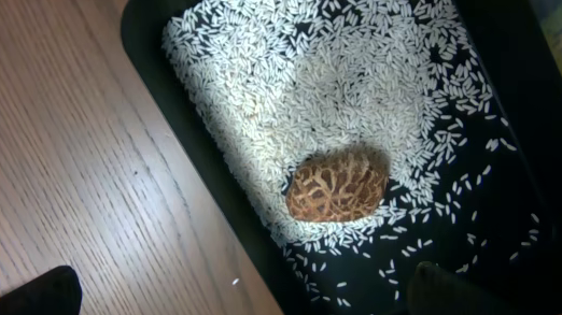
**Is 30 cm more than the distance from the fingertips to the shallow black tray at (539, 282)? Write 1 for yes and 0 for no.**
1

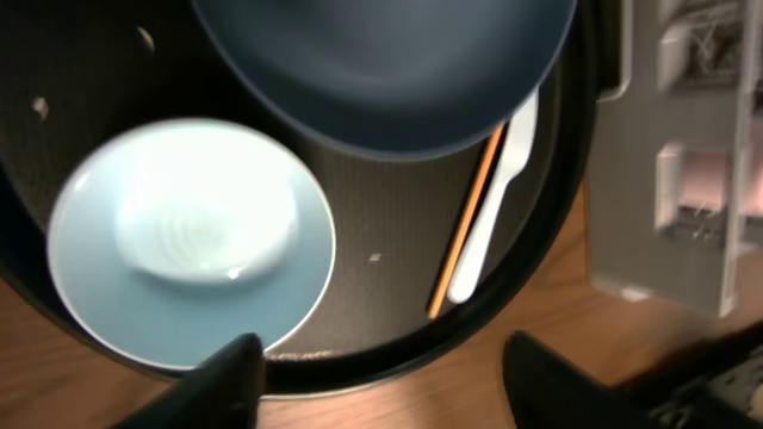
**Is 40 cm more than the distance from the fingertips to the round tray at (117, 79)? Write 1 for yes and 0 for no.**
1

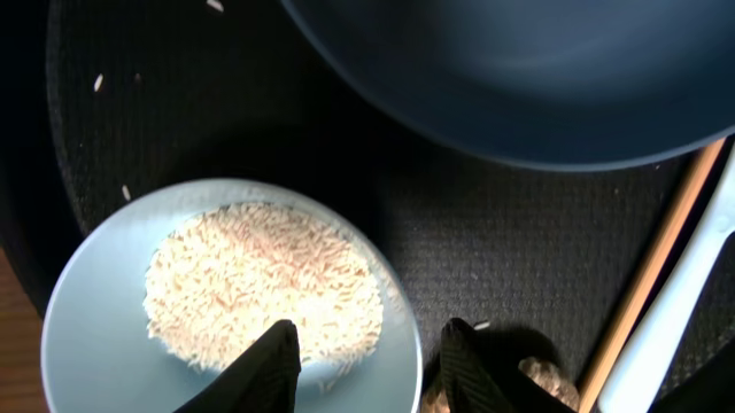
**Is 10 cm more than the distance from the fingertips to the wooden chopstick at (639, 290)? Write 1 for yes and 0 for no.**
0

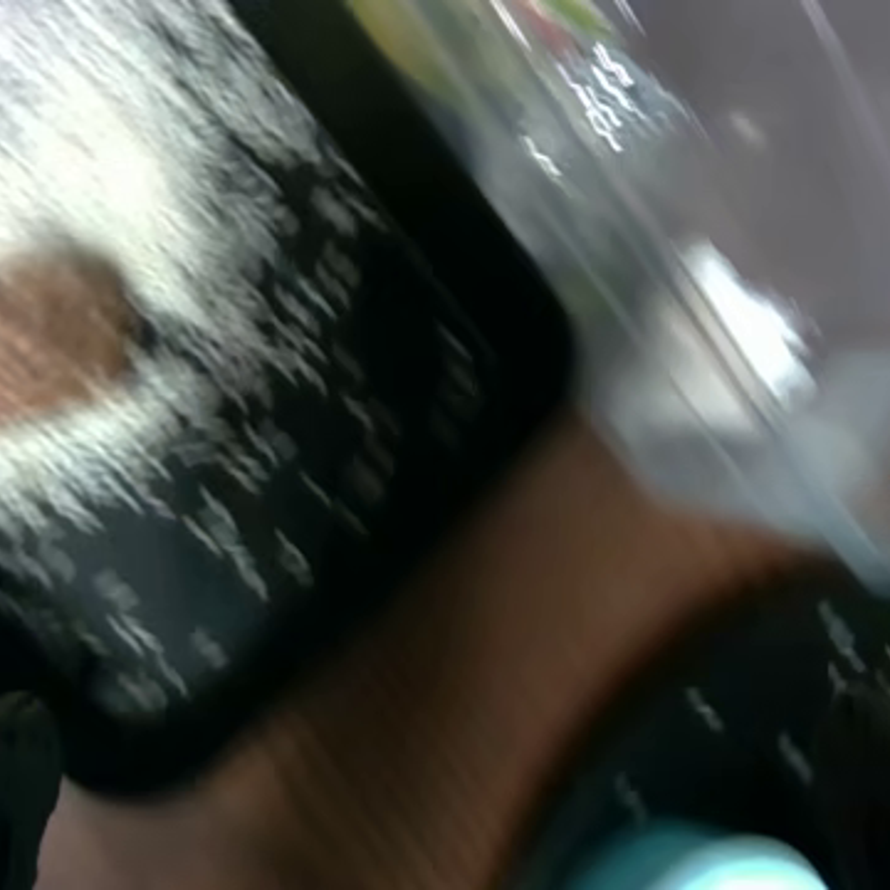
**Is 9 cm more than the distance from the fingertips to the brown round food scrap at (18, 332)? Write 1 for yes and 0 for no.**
0

